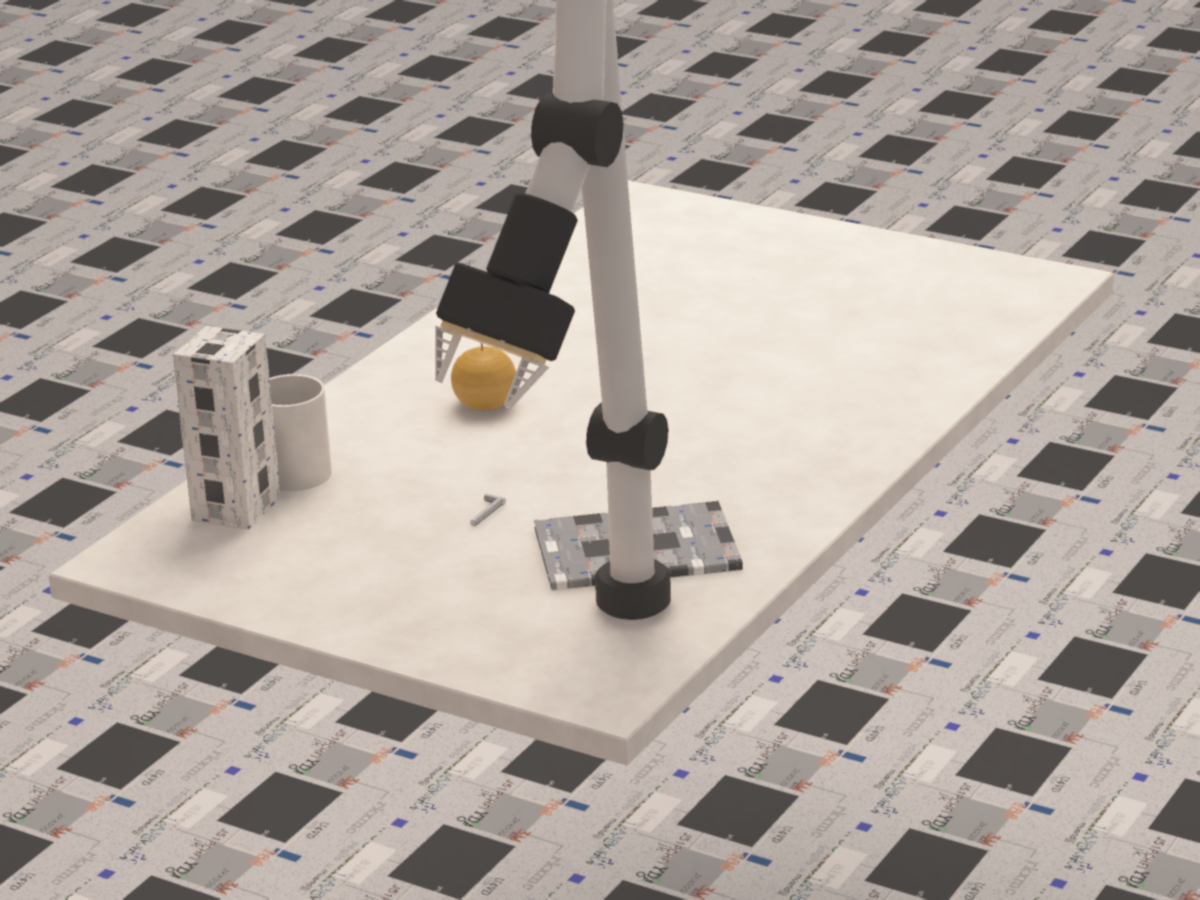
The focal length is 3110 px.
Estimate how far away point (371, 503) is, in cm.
329.6
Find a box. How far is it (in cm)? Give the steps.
Position in the image: (227, 427)
Opposite edges: (217, 327), (236, 527)
Apparent size = √((236 − 217)² + (527 − 327)²) = 201 px
Real size ≈ 21.1 cm
Distance from the camera = focal length × real size / apparent size = 3110 × 21.1 / 201 = 326.5 cm
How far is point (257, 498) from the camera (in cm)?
326.0
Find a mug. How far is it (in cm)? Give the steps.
Position in the image: (300, 431)
Opposite edges: (296, 374), (306, 488)
Apparent size = √((306 − 296)² + (488 − 374)²) = 114 px
Real size ≈ 12.6 cm
Distance from the camera = focal length × real size / apparent size = 3110 × 12.6 / 114 = 343.7 cm
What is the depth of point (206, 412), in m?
3.205
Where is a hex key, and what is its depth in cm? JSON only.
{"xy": [489, 509], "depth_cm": 326.0}
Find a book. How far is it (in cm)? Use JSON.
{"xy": [674, 543], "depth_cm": 317.4}
